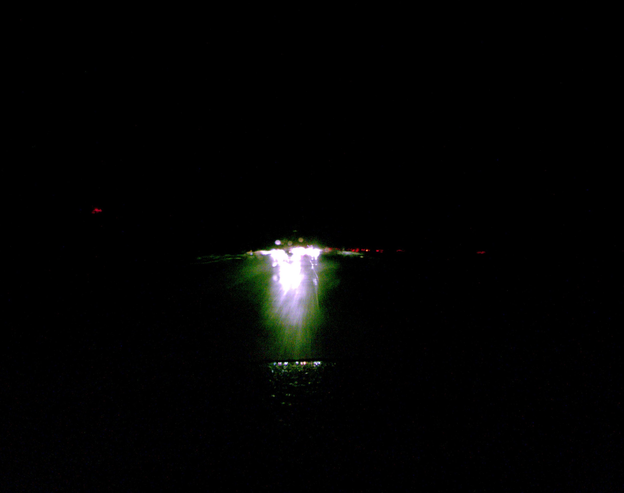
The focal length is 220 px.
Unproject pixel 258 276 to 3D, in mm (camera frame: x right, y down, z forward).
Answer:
(-3468, 1746, 13946)

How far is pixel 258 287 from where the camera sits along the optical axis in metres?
9.69

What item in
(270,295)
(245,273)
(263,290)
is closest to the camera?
(270,295)

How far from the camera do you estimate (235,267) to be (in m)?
21.4

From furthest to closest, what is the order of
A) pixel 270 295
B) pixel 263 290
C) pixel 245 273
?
pixel 245 273 → pixel 263 290 → pixel 270 295

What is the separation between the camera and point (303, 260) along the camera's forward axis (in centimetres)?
2873

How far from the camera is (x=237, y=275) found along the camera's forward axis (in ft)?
49.4

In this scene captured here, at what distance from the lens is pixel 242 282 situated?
11.5 metres

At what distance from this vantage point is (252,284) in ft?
34.7

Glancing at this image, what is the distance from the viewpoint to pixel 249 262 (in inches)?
1129

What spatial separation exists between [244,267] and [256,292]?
41.8 ft

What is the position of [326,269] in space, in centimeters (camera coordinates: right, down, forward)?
(101, 154, 1671)

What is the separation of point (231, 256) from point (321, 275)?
39037 mm

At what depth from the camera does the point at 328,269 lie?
16.6 meters

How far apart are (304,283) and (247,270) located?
28.5ft

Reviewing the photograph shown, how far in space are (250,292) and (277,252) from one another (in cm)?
6047

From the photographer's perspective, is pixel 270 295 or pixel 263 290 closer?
pixel 270 295

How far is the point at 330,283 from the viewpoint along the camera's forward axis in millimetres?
10344

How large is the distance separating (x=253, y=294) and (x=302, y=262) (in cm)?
1769

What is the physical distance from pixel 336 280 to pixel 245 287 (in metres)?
4.44

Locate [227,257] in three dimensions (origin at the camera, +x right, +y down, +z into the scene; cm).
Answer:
(-1746, 172, 4475)

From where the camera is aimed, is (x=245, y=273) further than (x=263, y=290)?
Yes
